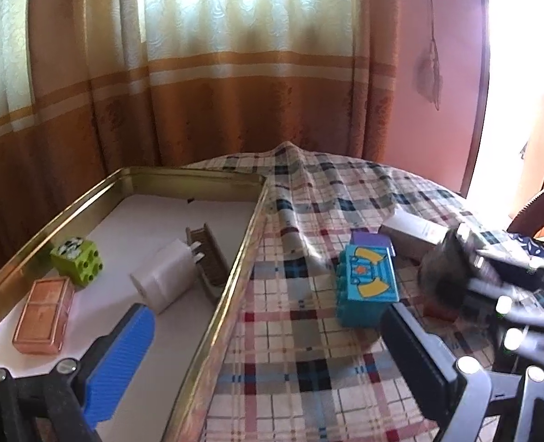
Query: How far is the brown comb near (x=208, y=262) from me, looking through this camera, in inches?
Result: 8.9 inches
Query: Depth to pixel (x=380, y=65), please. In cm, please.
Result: 58.1 centimetres
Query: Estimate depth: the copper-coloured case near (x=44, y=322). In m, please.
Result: 0.150 metres
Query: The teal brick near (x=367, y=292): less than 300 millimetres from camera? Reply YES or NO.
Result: YES
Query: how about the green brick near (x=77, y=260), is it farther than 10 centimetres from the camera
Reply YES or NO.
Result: YES
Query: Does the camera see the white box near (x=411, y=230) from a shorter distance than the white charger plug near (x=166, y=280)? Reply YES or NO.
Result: NO
